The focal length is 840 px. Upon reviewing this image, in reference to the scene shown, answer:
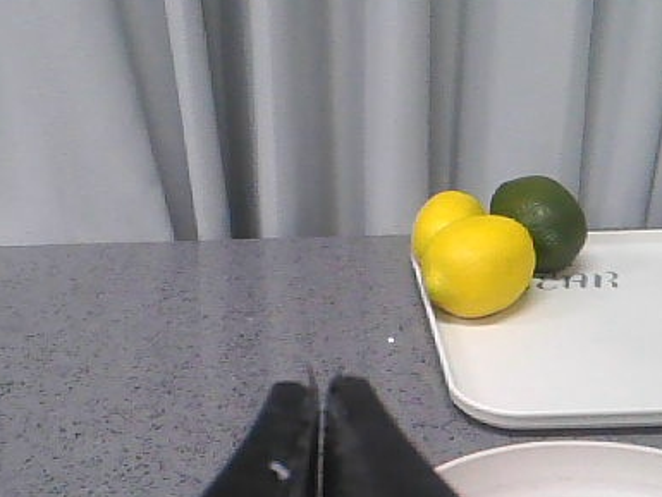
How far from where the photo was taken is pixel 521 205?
0.608 m

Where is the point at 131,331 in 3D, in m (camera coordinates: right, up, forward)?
(-0.136, -0.056, 0.573)

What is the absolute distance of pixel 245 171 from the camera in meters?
0.765

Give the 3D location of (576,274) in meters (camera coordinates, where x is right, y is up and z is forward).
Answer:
(0.180, -0.019, 0.622)

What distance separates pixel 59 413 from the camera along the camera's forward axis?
18.60 inches

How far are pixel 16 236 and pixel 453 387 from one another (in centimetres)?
48.0

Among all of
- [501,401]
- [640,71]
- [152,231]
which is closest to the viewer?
[501,401]

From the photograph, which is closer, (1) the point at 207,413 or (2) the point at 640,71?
(1) the point at 207,413

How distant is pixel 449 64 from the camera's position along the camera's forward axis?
0.718 meters

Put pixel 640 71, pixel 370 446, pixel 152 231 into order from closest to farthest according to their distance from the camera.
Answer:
pixel 370 446, pixel 640 71, pixel 152 231

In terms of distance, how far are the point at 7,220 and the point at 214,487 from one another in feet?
2.406

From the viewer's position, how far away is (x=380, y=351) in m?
0.523

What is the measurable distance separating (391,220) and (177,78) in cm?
22.2

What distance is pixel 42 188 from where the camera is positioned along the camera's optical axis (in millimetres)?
746

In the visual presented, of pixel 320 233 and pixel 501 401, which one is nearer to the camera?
pixel 501 401

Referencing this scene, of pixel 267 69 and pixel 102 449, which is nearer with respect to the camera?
pixel 102 449

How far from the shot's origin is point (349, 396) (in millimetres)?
109

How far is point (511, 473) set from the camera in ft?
1.225

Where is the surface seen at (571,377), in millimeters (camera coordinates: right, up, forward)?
(136, -73, 481)

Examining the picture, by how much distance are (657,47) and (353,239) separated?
0.291 m

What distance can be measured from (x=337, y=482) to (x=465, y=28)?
657mm

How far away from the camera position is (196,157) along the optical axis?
2.416ft

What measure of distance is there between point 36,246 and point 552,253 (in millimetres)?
443
